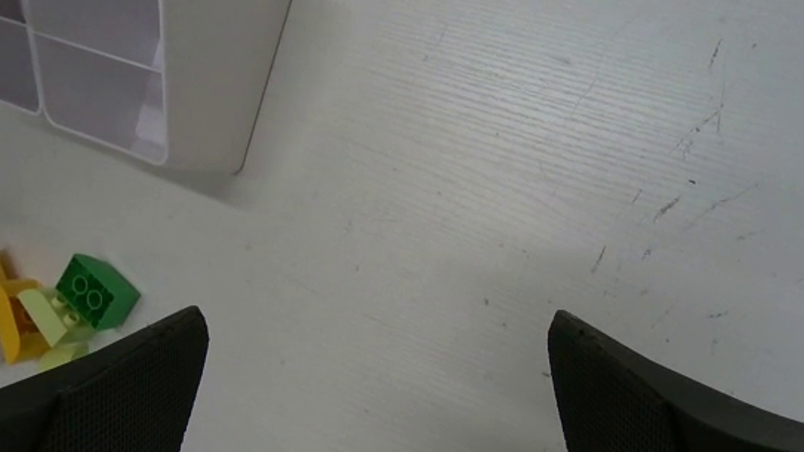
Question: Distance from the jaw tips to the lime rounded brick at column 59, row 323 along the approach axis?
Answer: 13.2 centimeters

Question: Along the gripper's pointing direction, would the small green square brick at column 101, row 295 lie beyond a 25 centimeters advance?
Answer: no

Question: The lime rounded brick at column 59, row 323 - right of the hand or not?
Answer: no

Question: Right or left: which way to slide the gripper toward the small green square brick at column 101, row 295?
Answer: left

